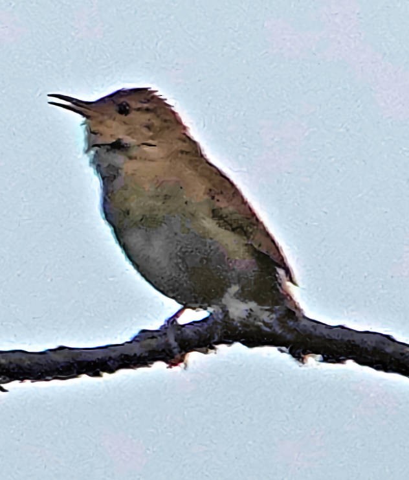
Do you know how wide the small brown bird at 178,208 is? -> Roughly 1.8in.
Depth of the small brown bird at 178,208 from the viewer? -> It's about 20.7in away.
